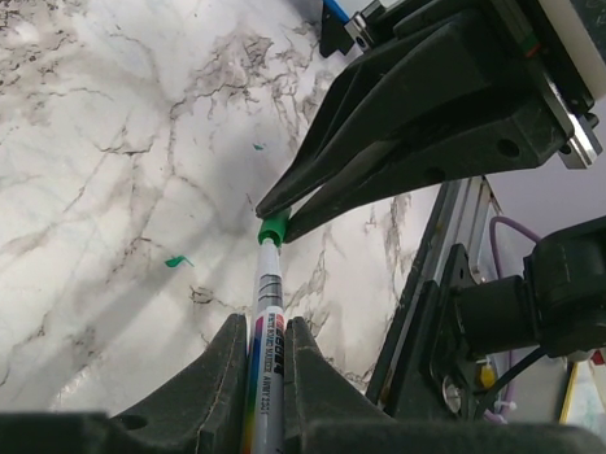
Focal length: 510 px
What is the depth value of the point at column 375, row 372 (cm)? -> It's roughly 32.6 centimeters from the lens.
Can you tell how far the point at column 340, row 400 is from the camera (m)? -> It's 0.085 meters away.
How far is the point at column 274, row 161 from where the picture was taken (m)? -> It's about 0.307 meters away.
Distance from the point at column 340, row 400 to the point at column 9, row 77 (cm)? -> That's roughly 17.0 centimeters.
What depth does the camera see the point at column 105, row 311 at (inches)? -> Somewhere near 7.2 inches.
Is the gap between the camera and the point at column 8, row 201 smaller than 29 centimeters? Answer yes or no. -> yes
